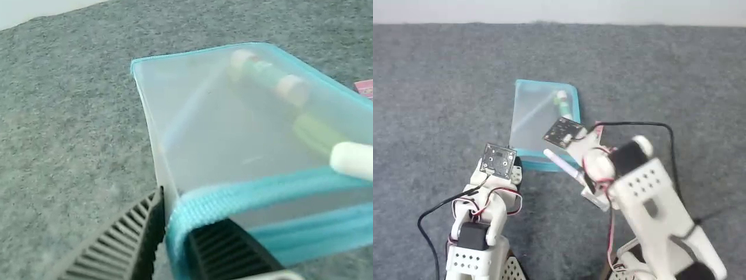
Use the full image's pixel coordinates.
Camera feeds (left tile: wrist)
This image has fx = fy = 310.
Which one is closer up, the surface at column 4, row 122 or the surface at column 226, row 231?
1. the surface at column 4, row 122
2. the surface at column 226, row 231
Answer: 2
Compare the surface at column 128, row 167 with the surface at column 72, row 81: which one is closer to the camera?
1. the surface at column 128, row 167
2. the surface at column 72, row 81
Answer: 1
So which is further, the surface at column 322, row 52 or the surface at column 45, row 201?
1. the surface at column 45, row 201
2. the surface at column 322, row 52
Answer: 2
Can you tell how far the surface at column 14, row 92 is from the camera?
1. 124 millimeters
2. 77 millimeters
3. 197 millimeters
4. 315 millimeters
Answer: 4
